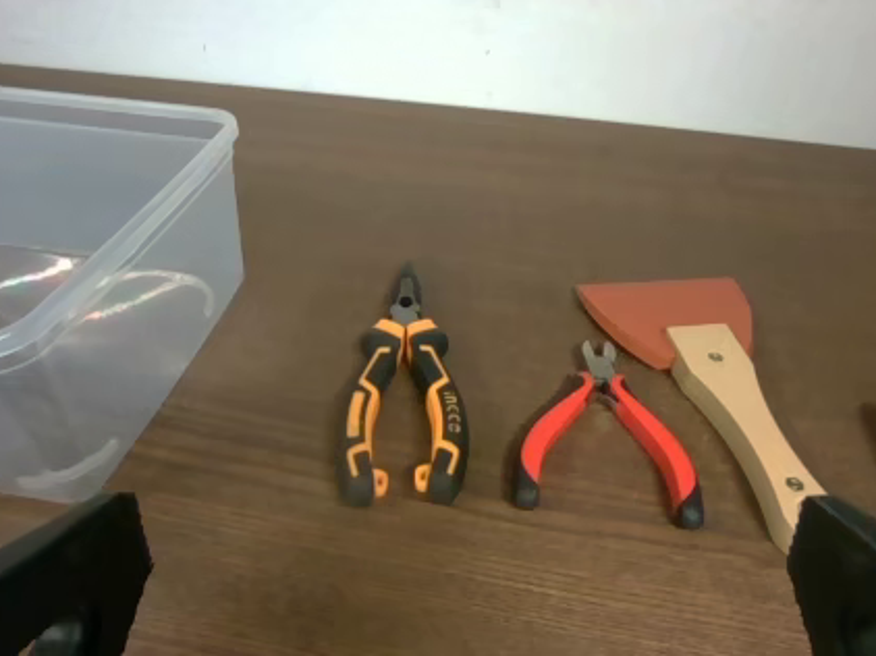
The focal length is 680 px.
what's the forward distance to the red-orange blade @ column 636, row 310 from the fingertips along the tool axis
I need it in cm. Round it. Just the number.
26
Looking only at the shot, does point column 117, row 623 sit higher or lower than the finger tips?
lower
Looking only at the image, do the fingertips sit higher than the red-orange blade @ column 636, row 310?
no
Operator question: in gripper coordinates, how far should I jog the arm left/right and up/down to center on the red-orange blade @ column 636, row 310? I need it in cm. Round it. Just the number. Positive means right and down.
(9, 10)
